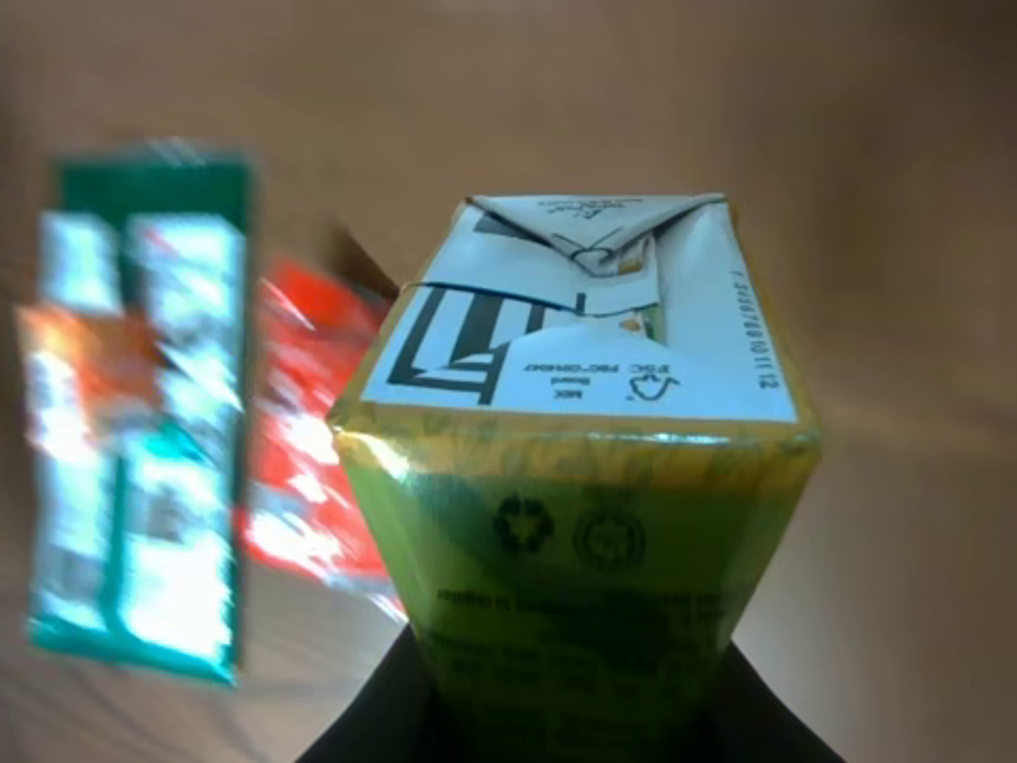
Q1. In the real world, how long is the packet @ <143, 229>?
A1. Looks like 30.3 cm.

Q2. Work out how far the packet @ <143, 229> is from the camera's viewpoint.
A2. I'd estimate 38.9 cm.

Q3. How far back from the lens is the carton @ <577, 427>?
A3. Estimated at 5.0 cm.

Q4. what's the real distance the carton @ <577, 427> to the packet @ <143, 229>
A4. Looks like 41.9 cm.

